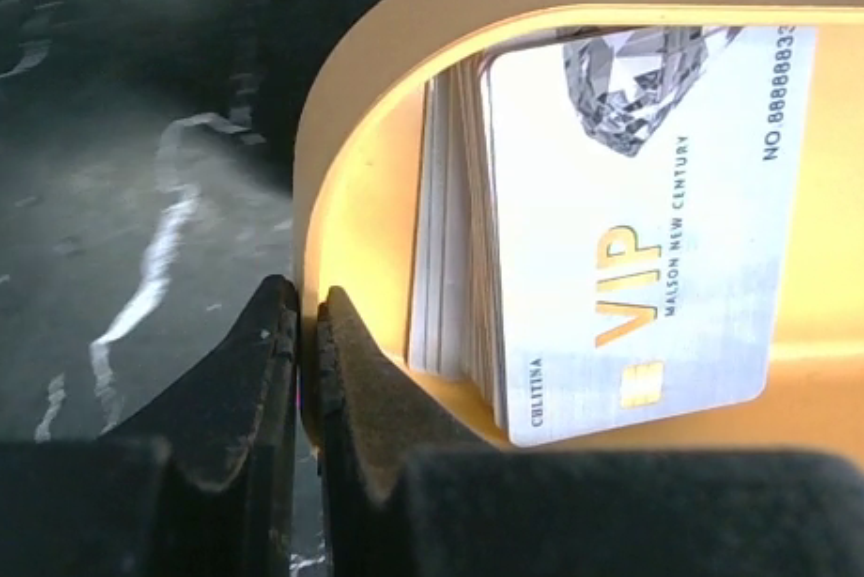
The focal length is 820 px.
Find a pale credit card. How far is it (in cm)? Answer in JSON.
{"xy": [647, 119], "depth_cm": 13.6}
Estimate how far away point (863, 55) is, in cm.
15.7
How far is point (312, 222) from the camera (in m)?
0.120
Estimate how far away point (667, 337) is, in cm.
15.8
